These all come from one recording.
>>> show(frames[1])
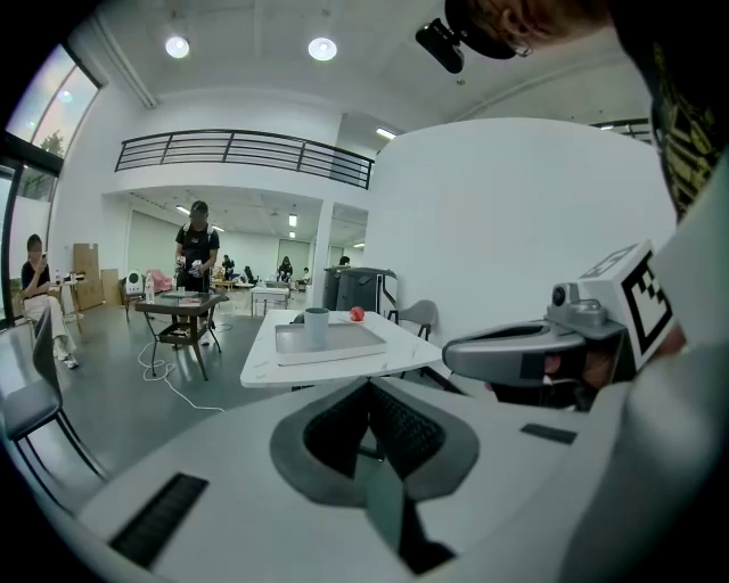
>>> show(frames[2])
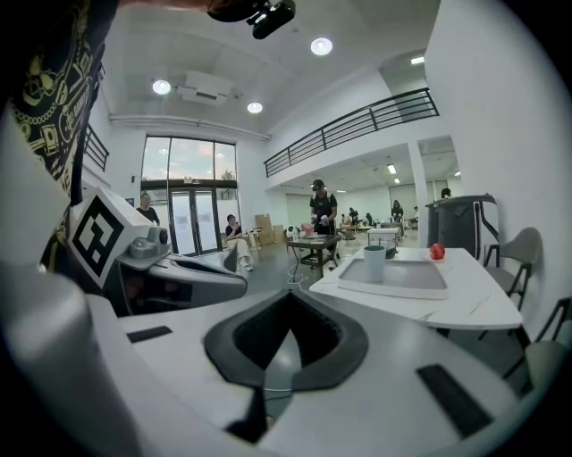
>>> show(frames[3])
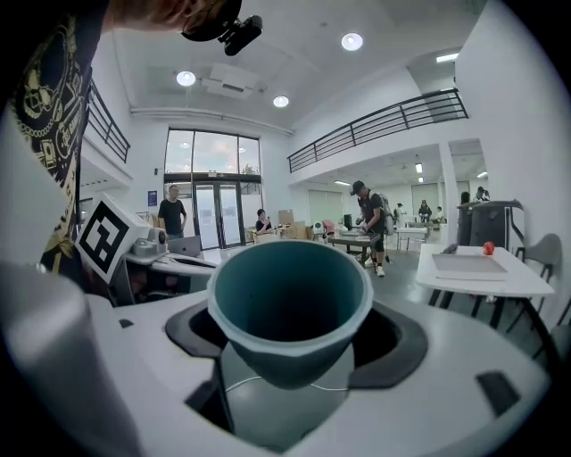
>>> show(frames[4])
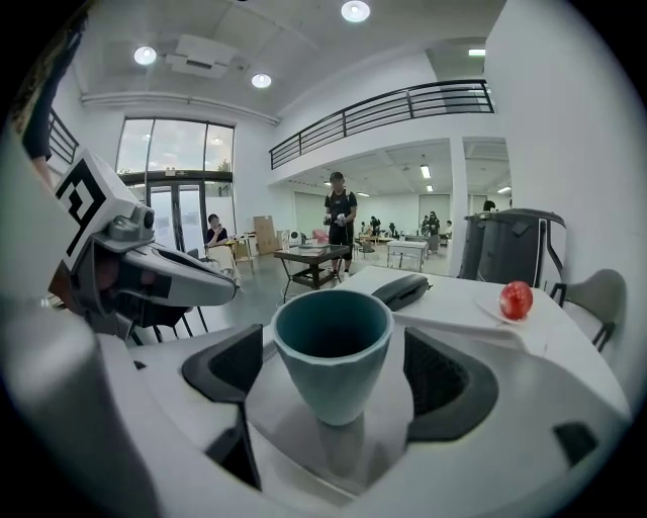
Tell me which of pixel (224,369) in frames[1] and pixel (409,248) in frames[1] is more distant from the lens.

Pixel (409,248) in frames[1] is the farther one.

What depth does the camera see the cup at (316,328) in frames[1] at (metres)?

About 0.50m from the camera.

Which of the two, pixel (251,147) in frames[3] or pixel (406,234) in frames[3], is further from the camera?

Pixel (251,147) in frames[3] is further away.

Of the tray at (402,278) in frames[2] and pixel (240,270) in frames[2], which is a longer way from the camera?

Pixel (240,270) in frames[2], it's more distant.

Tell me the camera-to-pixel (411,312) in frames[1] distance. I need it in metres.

Close to 1.91m.

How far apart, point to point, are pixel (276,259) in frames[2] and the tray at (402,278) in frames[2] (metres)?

3.28m or so.

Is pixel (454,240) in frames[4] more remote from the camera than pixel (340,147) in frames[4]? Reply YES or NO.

NO

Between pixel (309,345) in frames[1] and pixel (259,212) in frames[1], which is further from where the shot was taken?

I'd go with pixel (259,212) in frames[1].

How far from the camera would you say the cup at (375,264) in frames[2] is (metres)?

Estimated at 0.42m.

